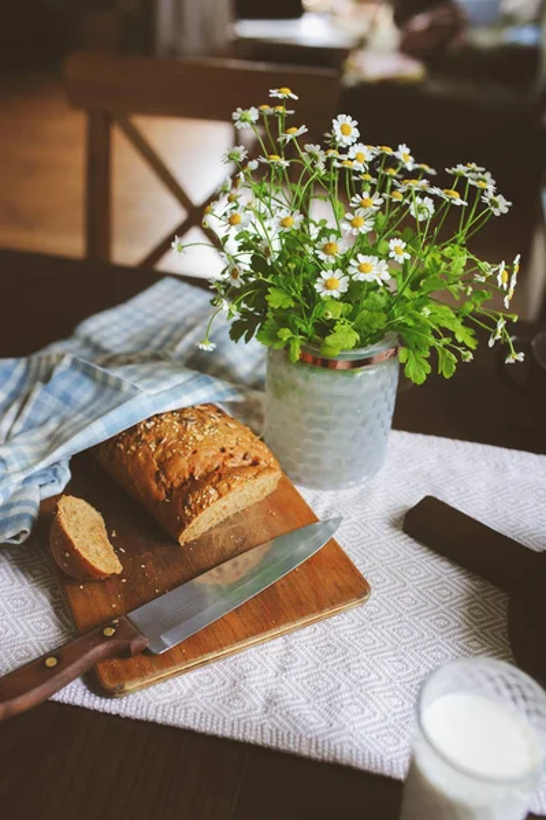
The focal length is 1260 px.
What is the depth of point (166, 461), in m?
1.07
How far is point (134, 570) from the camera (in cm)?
101.6
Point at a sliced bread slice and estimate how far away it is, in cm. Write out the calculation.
Pixel: (81, 541)
Opposite edges: (60, 498), (100, 577)
Apparent size = √((100 − 60)² + (577 − 498)²) = 89 px
Real size ≈ 7.1 cm
Distance from the camera = focal length × real size ÷ apparent size = 1260 × 7.1 ÷ 89 = 100.5 cm
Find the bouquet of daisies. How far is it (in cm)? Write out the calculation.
Pixel: (353, 246)
Opposite edges: (219, 192), (515, 317)
Apparent size = √((515 − 219)² + (317 − 192)²) = 321 px
Real size ≈ 26.1 cm
Distance from the camera = focal length × real size ÷ apparent size = 1260 × 26.1 ÷ 321 = 102.4 cm
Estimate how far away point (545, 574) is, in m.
0.98
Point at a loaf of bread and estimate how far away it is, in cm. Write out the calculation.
Pixel: (192, 468)
Opposite edges: (97, 457), (279, 476)
Apparent size = √((279 − 97)² + (476 − 457)²) = 183 px
Real size ≈ 15.5 cm
Distance from the camera = focal length × real size ÷ apparent size = 1260 × 15.5 ÷ 183 = 106.7 cm
